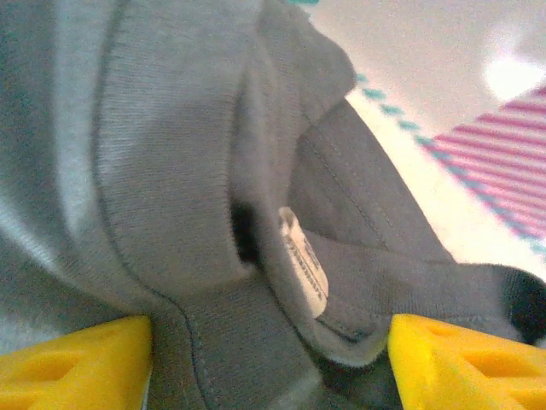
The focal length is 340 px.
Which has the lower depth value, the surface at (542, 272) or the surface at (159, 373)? The surface at (159, 373)
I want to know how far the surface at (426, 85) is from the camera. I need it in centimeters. 15.0 centimeters
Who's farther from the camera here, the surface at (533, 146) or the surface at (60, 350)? The surface at (533, 146)
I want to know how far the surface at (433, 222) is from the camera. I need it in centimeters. 16.0 centimeters
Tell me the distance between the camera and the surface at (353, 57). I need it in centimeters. 15.9 centimeters
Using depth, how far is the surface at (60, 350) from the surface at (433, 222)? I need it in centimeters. 15.5 centimeters
